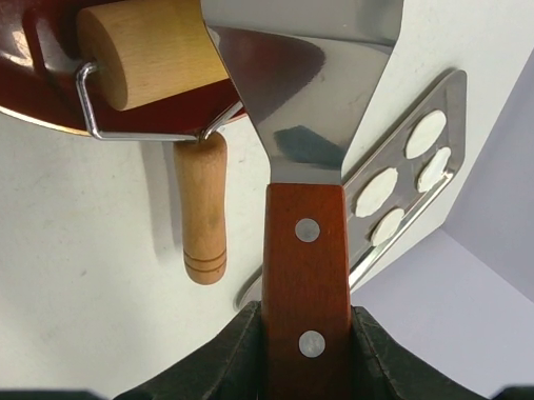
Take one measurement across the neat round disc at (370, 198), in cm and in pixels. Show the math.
True span ≈ 7.3 cm
Endpoints: (356, 216), (396, 169)
Span in the image = √((396 − 356)² + (216 − 169)²) = 62 px
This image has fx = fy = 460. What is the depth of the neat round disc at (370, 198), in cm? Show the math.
Depth = focal length × true span ÷ span in the image = 460 × 7.3 ÷ 62 = 54.2 cm
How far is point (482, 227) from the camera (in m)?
0.845
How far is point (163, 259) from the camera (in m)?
0.346
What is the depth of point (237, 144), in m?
0.319
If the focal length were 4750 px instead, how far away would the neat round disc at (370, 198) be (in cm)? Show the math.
Depth = focal length × true span ÷ span in the image = 4750 × 7.3 ÷ 62 = 559.3 cm
